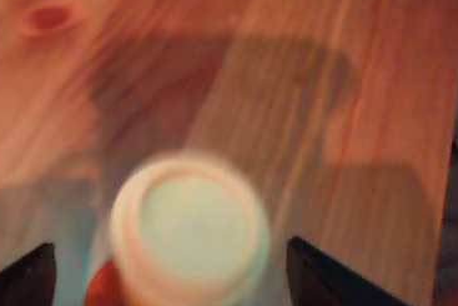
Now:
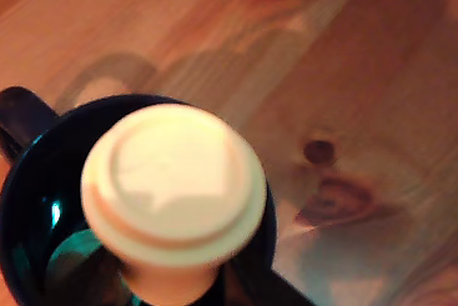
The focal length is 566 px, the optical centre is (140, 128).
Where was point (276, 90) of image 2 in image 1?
out of view
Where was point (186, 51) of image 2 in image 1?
out of view
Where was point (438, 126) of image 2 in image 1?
out of view
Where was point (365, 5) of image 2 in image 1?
out of view
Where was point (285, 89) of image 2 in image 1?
out of view
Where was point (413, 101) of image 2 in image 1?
out of view
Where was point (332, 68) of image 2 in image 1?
out of view
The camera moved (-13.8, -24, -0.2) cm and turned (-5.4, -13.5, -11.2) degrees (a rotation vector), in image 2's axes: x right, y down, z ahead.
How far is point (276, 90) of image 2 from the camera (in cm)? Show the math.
Match in image 1: out of view, so can't triangulate
Depth by eye ≈ 29.6 cm
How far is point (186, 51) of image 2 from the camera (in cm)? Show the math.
Match in image 1: out of view, so can't triangulate
Depth by eye ≈ 30.4 cm
